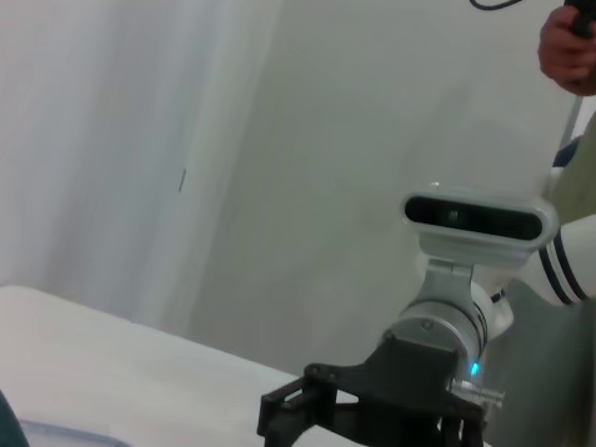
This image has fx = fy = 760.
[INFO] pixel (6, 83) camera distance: 71.5 cm
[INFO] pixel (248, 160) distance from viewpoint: 152.8 cm
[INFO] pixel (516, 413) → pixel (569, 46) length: 41.6 cm
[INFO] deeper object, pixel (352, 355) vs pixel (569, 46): pixel (352, 355)
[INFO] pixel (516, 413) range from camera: 89.3 cm
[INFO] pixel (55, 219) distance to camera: 89.9 cm
